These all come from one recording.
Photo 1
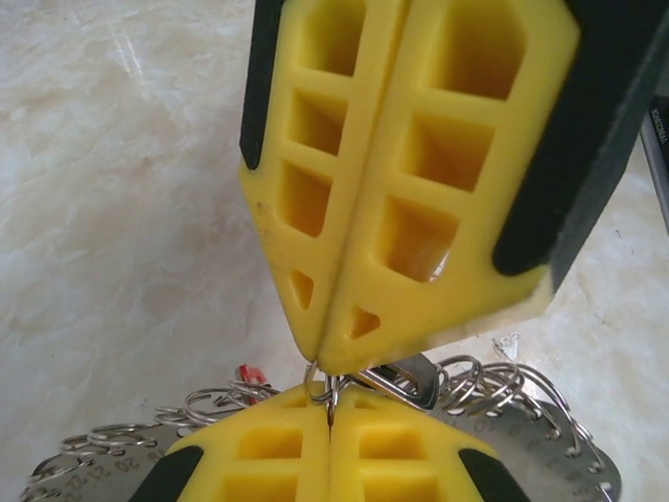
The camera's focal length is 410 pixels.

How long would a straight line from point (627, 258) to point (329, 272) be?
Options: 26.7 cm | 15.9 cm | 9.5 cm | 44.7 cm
26.7 cm
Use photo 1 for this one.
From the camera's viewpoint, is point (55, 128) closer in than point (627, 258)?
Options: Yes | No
No
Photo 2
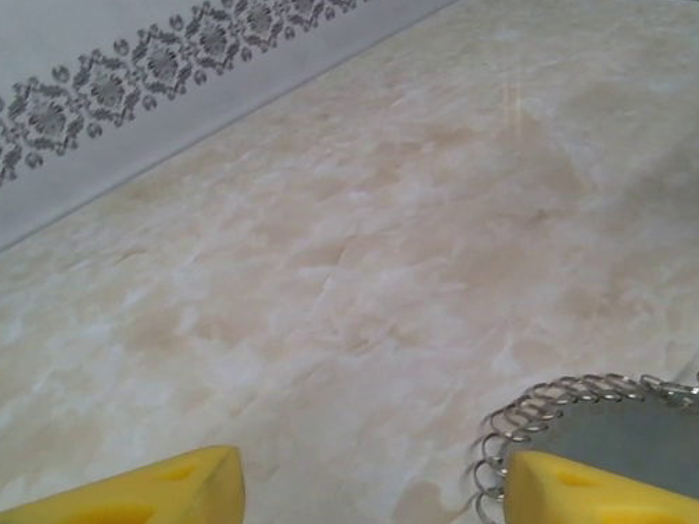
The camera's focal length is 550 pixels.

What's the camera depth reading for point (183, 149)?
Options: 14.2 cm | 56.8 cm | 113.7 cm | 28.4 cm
56.8 cm
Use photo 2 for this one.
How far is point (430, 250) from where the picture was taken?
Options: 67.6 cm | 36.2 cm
36.2 cm
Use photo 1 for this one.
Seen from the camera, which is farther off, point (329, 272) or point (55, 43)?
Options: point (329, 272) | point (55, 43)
point (55, 43)
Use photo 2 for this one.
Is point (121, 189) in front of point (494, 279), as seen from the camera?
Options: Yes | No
No
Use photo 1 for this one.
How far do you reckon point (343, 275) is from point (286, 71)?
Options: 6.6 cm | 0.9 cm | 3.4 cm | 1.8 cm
3.4 cm
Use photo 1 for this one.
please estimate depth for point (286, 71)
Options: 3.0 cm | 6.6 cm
6.6 cm
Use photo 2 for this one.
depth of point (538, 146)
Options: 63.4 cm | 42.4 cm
42.4 cm
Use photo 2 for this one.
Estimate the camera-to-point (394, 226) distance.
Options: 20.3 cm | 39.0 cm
39.0 cm
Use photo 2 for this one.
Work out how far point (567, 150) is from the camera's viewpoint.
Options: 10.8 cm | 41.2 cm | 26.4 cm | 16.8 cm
41.2 cm
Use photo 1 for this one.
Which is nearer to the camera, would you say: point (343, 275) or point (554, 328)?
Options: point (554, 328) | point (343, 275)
point (343, 275)
